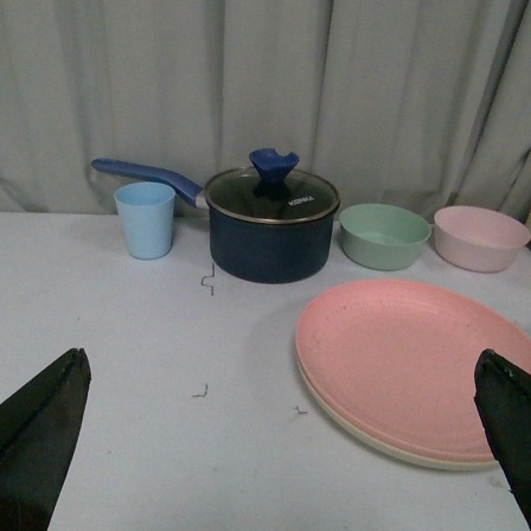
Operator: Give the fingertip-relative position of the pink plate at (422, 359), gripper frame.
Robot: right: 7.0 inches, down: 9.7 inches and forward: 10.5 inches
